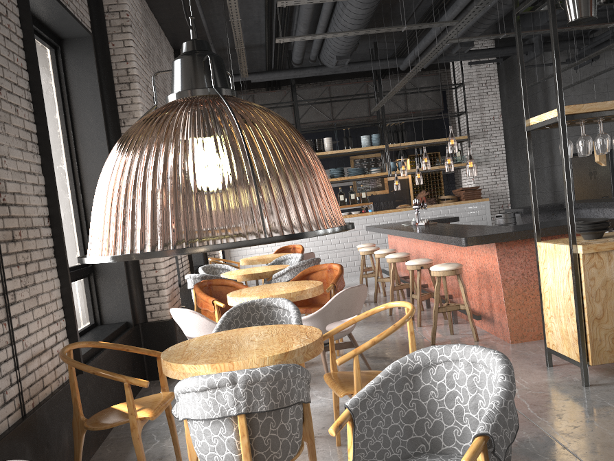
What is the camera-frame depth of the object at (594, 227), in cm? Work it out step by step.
Edges: (575, 229), (609, 226)
Physical size across the view ≈ 26.0 cm
Size in pixels = √((609 - 575)² + (229 - 226)²) = 34 px
Focal length ≈ 610 px
Depth = focal length × physical size / size in pixels = 610 × 26.0 / 34 = 466.5 cm
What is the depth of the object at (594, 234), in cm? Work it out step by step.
Edges: (577, 232), (607, 229)
Physical size across the view ≈ 23.3 cm
Size in pixels = √((607 - 577)² + (232 - 229)²) = 30 px
Depth = focal length × physical size / size in pixels = 610 × 23.3 / 30 = 473.8 cm
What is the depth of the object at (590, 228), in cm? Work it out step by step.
Edges: (576, 229), (609, 227)
Physical size across the view ≈ 25.5 cm
Size in pixels = √((609 - 576)² + (229 - 227)²) = 33 px
Depth = focal length × physical size / size in pixels = 610 × 25.5 / 33 = 471.4 cm
